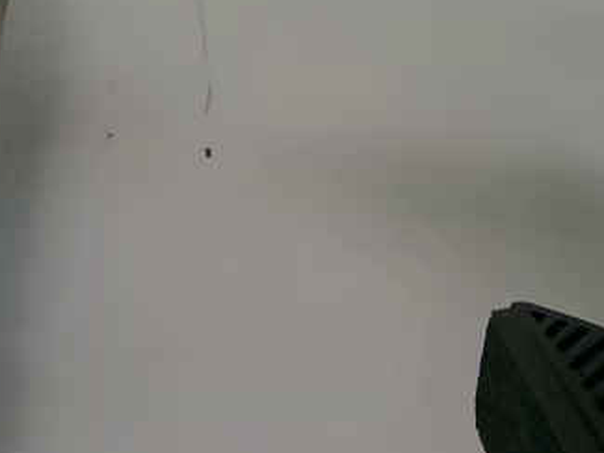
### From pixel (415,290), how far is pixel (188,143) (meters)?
Around 0.159 meters.

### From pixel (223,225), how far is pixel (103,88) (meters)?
Around 0.113 meters.

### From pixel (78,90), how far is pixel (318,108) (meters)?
Around 0.146 meters.

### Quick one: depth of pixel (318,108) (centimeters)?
45.5 centimeters.

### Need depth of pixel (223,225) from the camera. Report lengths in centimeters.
Estimated at 41.8 centimeters.

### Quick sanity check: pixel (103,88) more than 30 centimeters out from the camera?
Yes.

